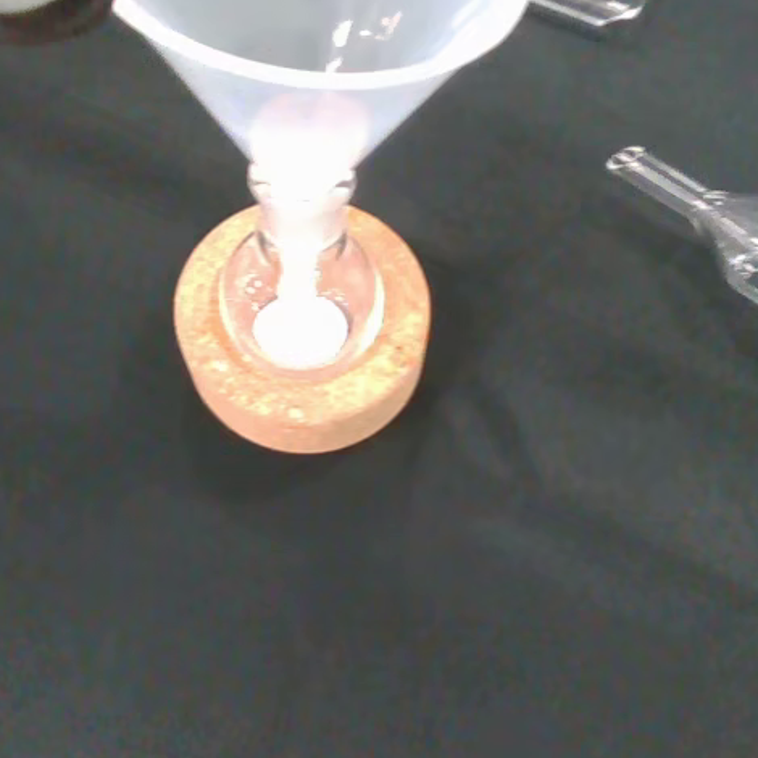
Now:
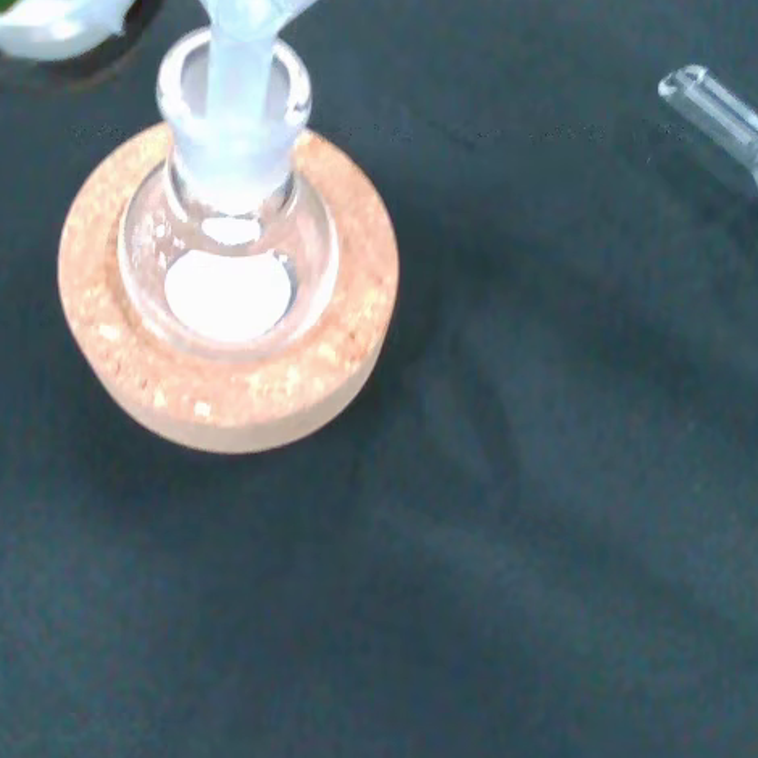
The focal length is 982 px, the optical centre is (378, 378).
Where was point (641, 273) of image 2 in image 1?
[616, 307]
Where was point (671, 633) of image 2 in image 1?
[675, 583]
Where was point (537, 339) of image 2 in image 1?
[540, 363]
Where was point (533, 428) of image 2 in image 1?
[545, 431]
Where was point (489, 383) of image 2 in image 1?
[506, 399]
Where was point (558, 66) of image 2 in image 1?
[533, 156]
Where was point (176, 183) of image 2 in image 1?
[263, 244]
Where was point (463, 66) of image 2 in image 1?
[458, 161]
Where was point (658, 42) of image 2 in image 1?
[609, 133]
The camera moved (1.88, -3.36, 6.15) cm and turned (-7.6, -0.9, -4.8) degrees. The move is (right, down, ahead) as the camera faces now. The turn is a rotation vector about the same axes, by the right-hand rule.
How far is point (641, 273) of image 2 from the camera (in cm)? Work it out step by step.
Match in image 1: (616, 307)
Lens distortion: small
Without the rotation = (616, 307) rotated by (7.6, 0.9, 4.8) degrees = (647, 195)
Disparity in y = 195 - 273 = -78 px
Pixels from centre = 195 - 378 = -183 px
Depth = (focal length * move down - pixels from centre * move ahead) / disparity = (982 * (-3.36) - (-183) * 6.15) / (-78) = (-3299.52 - (-1125.45)) / (-78) = -2174.07 / (-78) = 27.9 cm
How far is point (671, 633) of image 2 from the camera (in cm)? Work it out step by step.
Match in image 1: (675, 583)
Lens distortion: small
Without the rotation = (675, 583) rotated by (7.6, 0.9, 4.8) degrees = (673, 475)
Disparity in y = 475 - 633 = -158 px
Pixels from centre = 475 - 378 = 97 px
Depth = (focal length * move down - pixels from centre * move ahead) / disparity = (982 * (-3.36) - 97 * 6.15) / (-158) = (-3299.52 - 596.55) / (-158) = -3896.07 / (-158) = 24.7 cm
